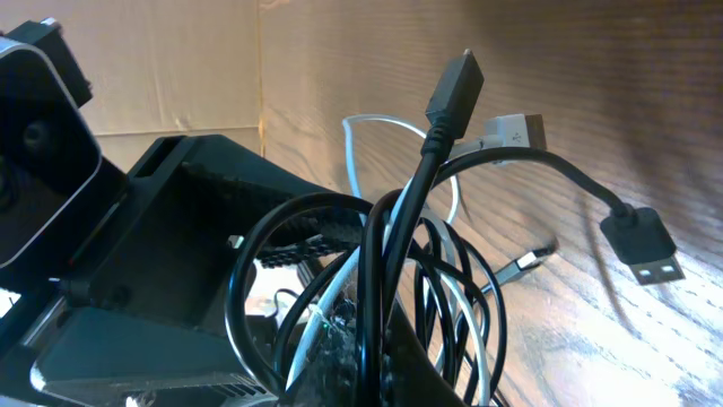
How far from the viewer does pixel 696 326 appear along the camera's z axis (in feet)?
0.435

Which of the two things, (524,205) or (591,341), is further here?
(524,205)

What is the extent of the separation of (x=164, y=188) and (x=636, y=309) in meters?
0.190

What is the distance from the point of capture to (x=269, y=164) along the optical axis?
0.136 metres

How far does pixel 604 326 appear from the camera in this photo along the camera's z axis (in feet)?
0.537

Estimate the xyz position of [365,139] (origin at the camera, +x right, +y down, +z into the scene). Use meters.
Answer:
(0.007, -0.063, 0.369)

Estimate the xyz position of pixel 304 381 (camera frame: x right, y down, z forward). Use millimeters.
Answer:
(-9, 30, 60)

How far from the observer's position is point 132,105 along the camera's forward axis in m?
0.749

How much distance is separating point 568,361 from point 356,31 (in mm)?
321

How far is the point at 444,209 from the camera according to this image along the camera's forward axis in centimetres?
26.3

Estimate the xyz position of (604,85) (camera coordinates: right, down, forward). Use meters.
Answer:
(0.103, -0.049, 0.151)

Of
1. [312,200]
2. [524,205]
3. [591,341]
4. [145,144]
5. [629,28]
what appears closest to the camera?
[312,200]

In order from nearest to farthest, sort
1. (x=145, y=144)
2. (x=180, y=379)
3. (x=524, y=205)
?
(x=180, y=379), (x=524, y=205), (x=145, y=144)

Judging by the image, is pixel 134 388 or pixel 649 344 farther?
pixel 649 344

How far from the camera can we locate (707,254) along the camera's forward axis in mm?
127

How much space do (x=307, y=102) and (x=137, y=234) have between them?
44.4 cm

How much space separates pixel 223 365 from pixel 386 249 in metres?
0.051

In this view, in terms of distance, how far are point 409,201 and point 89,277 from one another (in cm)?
9.2

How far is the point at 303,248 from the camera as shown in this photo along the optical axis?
0.495ft

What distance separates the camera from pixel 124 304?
112 millimetres

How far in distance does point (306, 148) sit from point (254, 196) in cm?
44.5

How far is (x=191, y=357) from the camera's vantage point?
0.094 m

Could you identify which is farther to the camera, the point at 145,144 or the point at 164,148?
the point at 145,144
